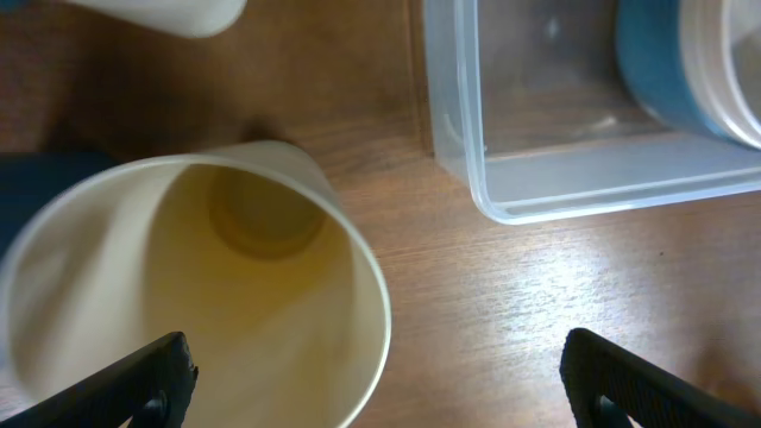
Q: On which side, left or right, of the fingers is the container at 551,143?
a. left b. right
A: b
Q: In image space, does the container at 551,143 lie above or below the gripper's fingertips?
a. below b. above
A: b
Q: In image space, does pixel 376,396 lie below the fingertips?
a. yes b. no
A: a
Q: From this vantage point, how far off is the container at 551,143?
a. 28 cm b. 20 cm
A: a
